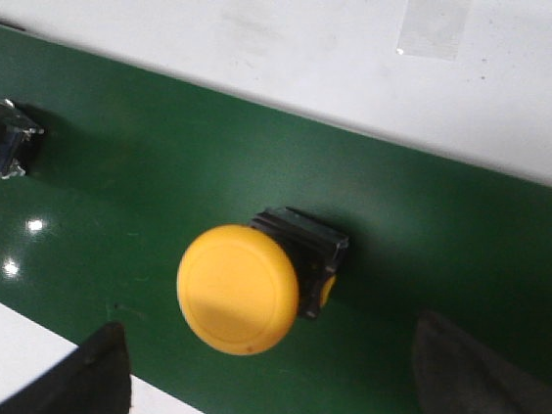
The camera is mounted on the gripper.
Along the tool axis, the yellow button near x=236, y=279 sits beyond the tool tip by 33 millimetres.
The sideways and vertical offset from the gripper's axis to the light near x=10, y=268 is 155 millimetres left and 54 millimetres down.
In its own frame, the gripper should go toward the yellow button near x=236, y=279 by 13 millimetres left and 4 millimetres up.
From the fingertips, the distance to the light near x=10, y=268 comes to 227 millimetres.
